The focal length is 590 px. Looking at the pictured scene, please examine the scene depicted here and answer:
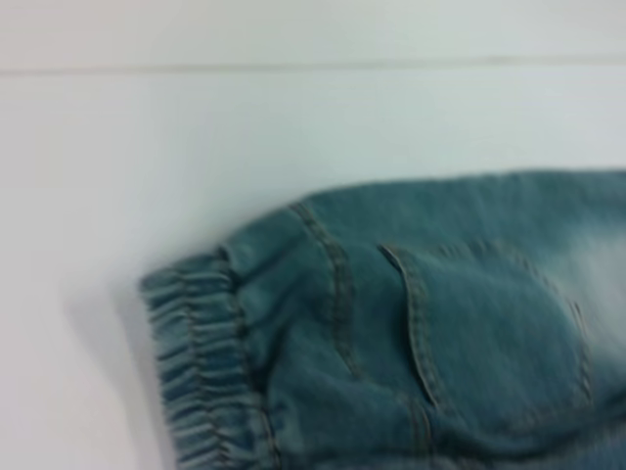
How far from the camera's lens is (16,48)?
0.324 m

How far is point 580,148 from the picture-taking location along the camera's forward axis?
0.478 metres

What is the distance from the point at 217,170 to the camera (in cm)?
32.7

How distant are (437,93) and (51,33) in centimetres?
26.4

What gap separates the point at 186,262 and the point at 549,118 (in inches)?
13.69

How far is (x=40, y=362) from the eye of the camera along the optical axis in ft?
0.800

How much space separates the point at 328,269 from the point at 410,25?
10.81 inches

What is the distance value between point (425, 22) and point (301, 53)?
141mm

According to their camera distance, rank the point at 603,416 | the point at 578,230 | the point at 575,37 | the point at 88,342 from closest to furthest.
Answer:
the point at 88,342
the point at 603,416
the point at 578,230
the point at 575,37

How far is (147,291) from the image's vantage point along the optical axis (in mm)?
259

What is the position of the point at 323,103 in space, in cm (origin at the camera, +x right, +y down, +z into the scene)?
(1.1, -8.9, 39.2)

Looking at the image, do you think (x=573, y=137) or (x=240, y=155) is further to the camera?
(x=573, y=137)

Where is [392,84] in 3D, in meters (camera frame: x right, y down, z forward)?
(0.062, -0.111, 0.431)

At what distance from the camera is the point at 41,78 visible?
319 mm

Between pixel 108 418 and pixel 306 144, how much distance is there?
19.5cm

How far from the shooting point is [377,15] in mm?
472

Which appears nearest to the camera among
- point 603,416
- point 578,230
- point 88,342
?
point 88,342

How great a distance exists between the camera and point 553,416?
12.68 inches

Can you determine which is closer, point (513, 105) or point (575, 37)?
point (513, 105)

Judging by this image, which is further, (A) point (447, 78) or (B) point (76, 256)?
(A) point (447, 78)

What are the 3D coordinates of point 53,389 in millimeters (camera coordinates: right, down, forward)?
(-101, 61, 241)

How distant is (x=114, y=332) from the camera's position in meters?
0.262

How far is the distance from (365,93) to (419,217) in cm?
11.1
